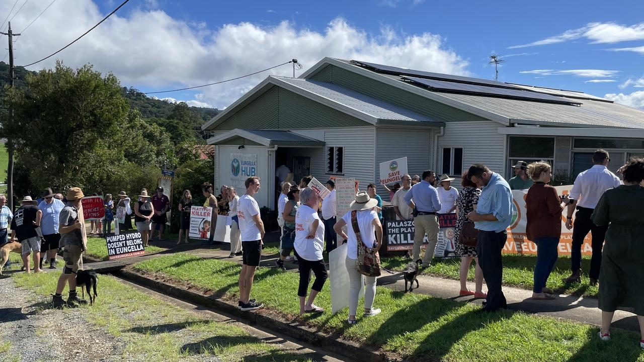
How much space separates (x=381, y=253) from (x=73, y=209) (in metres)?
6.27

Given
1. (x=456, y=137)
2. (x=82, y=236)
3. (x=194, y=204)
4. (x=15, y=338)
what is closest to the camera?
(x=15, y=338)

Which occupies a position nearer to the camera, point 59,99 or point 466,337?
point 466,337

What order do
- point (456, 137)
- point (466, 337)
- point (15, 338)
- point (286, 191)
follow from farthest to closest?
point (456, 137) → point (286, 191) → point (15, 338) → point (466, 337)

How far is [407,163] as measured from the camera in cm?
1752

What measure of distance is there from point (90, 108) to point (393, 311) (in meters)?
20.4

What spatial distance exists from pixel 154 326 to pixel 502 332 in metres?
4.85

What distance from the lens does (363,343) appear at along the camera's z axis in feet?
20.1

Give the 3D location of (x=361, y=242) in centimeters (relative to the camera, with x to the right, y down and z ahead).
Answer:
(52, 81, 653)

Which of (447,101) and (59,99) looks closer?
(447,101)

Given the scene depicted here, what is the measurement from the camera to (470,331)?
19.3 ft

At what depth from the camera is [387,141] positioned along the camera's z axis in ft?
55.8

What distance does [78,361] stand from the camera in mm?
5934

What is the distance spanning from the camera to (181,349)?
622cm

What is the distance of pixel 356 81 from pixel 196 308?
1528cm

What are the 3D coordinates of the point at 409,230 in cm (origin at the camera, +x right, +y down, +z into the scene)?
(195, 111, 1099)

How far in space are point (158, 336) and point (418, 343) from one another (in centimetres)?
348

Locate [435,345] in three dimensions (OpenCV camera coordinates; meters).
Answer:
(1.30, 1.88, 5.63)

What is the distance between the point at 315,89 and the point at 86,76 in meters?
10.6

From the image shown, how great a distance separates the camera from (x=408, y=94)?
18.8 m

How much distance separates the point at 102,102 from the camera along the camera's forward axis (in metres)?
23.0

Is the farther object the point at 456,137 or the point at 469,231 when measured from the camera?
the point at 456,137

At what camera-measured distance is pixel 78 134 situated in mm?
22828
